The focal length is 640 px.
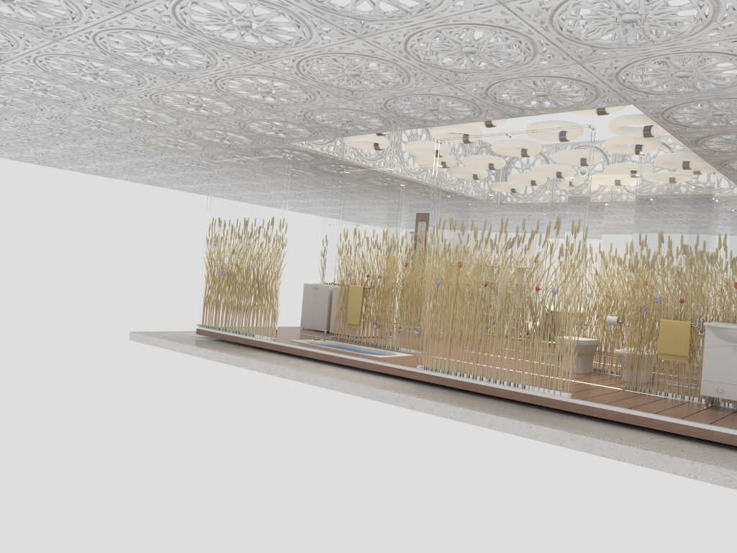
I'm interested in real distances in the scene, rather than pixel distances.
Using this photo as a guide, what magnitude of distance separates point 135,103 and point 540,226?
487 cm

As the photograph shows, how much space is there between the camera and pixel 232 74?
19.8ft

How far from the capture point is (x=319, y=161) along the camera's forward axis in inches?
405

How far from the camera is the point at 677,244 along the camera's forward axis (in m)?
6.66

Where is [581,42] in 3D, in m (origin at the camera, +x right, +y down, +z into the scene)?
(1.53, -1.68, 4.58)

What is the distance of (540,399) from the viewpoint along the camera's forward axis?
6.24 meters

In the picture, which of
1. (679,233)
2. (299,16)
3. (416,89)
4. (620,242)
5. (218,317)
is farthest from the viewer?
(218,317)

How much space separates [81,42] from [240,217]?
13.6 ft

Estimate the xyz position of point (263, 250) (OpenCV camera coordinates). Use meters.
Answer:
(-1.50, -0.36, 9.07)

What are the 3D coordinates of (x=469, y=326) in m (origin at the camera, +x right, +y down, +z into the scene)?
(1.08, 0.53, 6.79)

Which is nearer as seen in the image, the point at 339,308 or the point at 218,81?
the point at 218,81

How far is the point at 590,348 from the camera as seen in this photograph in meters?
8.22

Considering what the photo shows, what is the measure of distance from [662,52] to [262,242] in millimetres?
5859

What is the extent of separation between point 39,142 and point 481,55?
28.1 feet

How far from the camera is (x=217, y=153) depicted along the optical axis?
33.8 ft

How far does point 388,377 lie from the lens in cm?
751

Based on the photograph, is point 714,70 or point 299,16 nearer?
point 299,16

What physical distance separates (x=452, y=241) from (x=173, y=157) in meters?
6.19

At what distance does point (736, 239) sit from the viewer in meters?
6.31

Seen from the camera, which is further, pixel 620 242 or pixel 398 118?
pixel 620 242

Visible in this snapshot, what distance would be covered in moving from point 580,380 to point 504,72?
3.82 m

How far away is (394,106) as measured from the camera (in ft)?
21.9

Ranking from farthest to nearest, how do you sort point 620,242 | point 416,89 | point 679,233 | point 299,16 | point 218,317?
1. point 218,317
2. point 620,242
3. point 679,233
4. point 416,89
5. point 299,16
